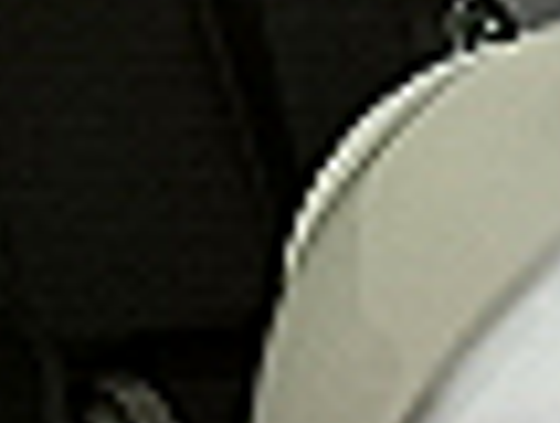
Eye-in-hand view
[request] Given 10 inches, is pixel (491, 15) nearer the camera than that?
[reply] No.
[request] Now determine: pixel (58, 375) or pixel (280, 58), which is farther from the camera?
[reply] Pixel (280, 58).
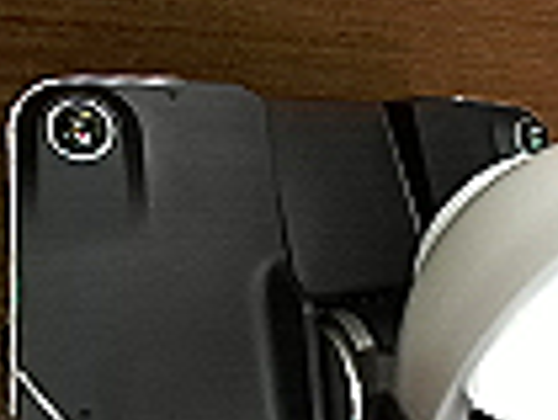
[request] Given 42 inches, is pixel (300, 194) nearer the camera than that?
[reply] Yes.
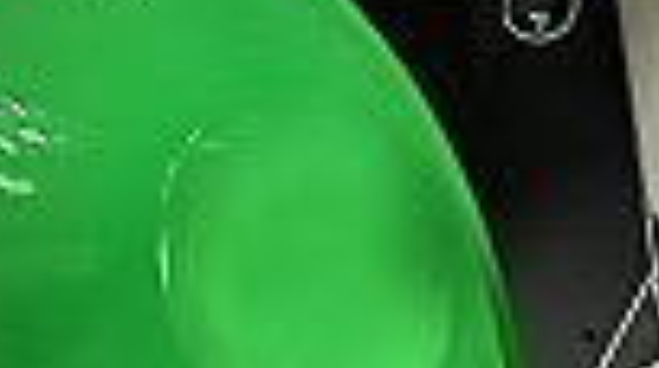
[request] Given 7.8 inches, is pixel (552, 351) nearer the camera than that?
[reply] No.
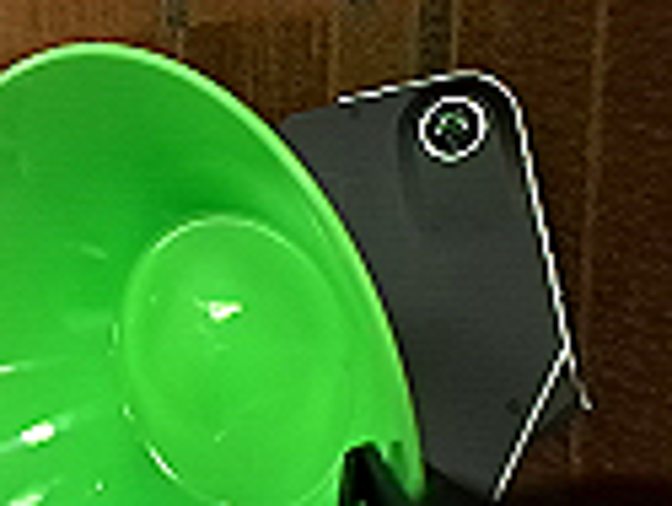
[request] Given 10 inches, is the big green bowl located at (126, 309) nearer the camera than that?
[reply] Yes.
